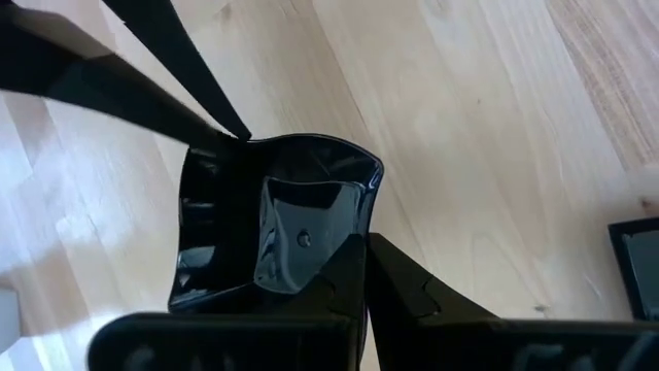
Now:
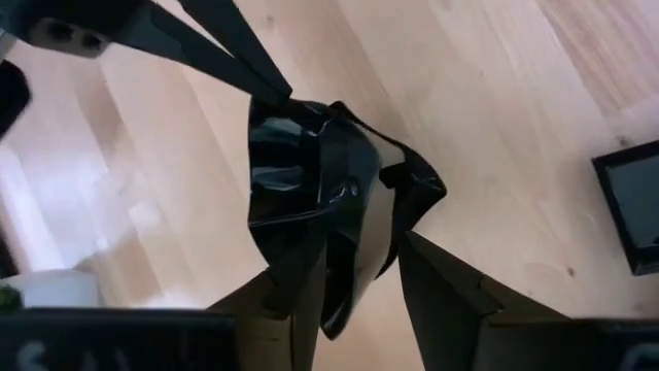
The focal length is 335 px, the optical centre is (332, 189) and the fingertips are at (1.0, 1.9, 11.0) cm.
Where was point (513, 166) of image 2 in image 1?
[508, 219]
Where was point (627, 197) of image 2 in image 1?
[646, 274]
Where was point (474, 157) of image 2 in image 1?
[461, 203]
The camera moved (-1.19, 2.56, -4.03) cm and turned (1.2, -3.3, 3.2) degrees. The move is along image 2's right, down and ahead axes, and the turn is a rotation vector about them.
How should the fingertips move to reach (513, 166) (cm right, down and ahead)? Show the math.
Match in image 1: (508, 219)
Lens distortion: small
Without the rotation = (508, 219) rotated by (-1.2, 3.3, -3.2) degrees = (535, 216)
Shift in y = 216 - 166 = 50 px
Pixels from centre = 216 - 189 = 27 px
Depth = (focal length * move down - pixels from centre * move ahead) / shift = (335 * 2.56 - 27 * (-4.03)) / 50 = (857.6 - (-108.81)) / 50 = 966.41 / 50 = 19.3 cm
Right of the camera = (x - centre x) * depth / focal length = (513 - 332) * 19.3 / 335 = 10.4 cm
Down from the camera = (y - centre y) * depth / focal length = (166 - 189) * 19.3 / 335 = -1.3 cm
Offset = (right, down, depth) - fingertips = (10.4, -1.3, 19.3) - (1.0, 1.9, 11.0) = (9.4, -3.2, 8.3) cm
Between the fingers? no
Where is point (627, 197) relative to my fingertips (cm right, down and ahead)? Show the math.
Match in image 1: (646, 274)
Lens distortion: small
Without the rotation = (646, 274) rotated by (-1.2, 3.3, -3.2) degrees = (691, 267)
Shift in y = 267 - 197 = 70 px
Pixels from centre = 267 - 189 = 78 px
Depth = (focal length * move down - pixels from centre * move ahead) / shift = (335 * 2.56 - 78 * (-4.03)) / 70 = (857.6 - (-314.34)) / 70 = 1171.94 / 70 = 16.7 cm
Right of the camera ~ 15.0 cm
Down from the camera ~ 0.4 cm
Offset = (right, down, depth) - fingertips = (15.0, 0.4, 16.7) - (1.0, 1.9, 11.0) = (14.0, -1.5, 5.7) cm
Between the fingers? no
